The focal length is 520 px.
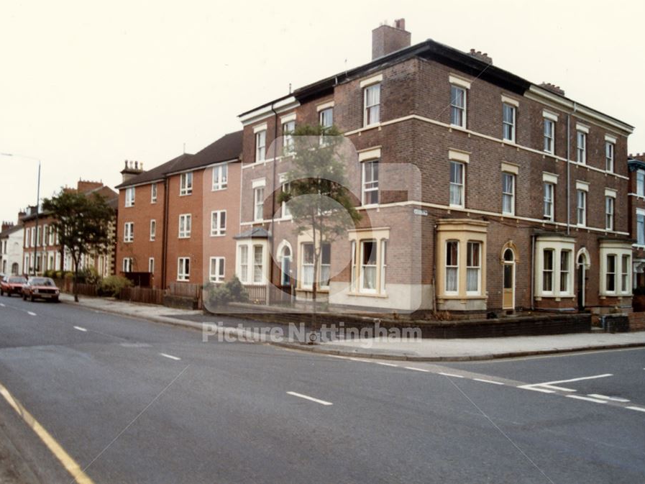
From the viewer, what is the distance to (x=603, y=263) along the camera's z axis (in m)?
29.3

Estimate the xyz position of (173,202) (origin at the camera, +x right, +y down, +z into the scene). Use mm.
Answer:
(-11292, -3001, 39280)

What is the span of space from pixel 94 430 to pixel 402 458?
150 inches

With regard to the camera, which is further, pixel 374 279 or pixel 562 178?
pixel 562 178

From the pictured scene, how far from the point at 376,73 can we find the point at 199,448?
19.5 meters

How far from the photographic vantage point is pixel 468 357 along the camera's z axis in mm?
14232

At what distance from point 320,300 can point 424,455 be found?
18625 mm

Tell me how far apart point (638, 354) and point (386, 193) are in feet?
34.3

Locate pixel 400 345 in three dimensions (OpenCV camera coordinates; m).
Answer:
(2.40, 3.17, 16.00)

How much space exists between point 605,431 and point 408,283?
1310 cm

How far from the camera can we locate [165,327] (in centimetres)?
2081

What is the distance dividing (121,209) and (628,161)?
132 feet

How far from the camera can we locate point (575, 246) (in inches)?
1100

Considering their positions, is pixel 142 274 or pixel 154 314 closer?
pixel 154 314

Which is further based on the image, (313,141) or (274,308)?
(274,308)

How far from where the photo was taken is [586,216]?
29.0 meters

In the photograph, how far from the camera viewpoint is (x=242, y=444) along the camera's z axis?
19.8 ft

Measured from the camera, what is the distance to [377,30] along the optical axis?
24197mm

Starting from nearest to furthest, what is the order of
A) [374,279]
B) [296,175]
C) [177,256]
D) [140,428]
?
1. [140,428]
2. [296,175]
3. [374,279]
4. [177,256]

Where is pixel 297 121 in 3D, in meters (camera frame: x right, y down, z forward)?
(-1.34, -6.39, 27.71)

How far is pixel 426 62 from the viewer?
68.9 ft

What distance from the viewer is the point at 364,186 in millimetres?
22807

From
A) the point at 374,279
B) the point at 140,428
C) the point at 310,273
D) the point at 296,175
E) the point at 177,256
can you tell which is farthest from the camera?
the point at 177,256
